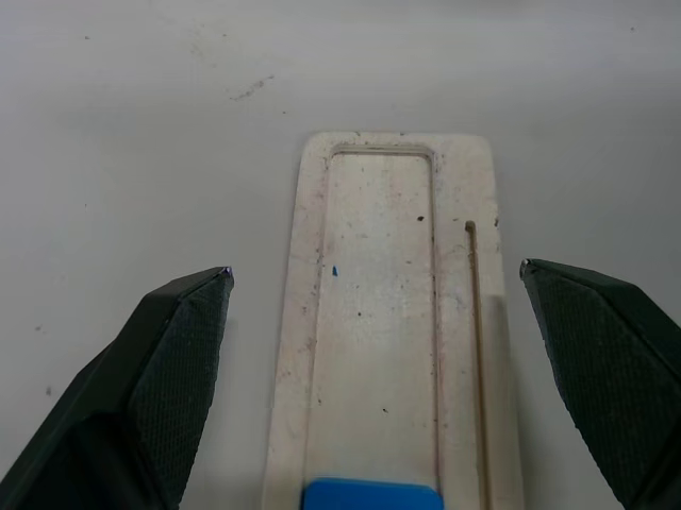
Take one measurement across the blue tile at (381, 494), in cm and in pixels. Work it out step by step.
True size ≈ 3.0 cm
Endpoints: (302, 494), (436, 494)
Size in pixels = 436 - 302 = 134 px
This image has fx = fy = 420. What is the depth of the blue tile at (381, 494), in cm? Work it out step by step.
Distance = focal length · true size / size in pixels = 420 · 3.0 / 134 = 9.4 cm
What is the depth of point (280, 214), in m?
0.128
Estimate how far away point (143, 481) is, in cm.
6.3
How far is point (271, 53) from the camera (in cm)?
15.5
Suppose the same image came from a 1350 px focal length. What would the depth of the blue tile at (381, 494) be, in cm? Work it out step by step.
Distance = focal length · true size / size in pixels = 1350 · 3.0 / 134 = 30.2 cm
